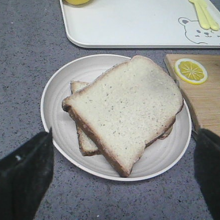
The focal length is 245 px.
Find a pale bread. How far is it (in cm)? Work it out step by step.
Pixel: (127, 105)
Opposite edges: (101, 75), (156, 138)
Apparent size = √((156 - 101)² + (138 - 75)²) = 84 px
Actual size ≈ 10.3 cm
Depth = focal length · actual size / apparent size = 245 · 10.3 / 84 = 30.0 cm
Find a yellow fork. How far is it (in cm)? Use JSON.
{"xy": [200, 11], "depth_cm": 61.3}
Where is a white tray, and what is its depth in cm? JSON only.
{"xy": [148, 20], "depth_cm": 54.0}
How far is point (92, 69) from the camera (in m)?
0.380
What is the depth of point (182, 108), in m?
0.326
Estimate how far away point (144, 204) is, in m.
0.276
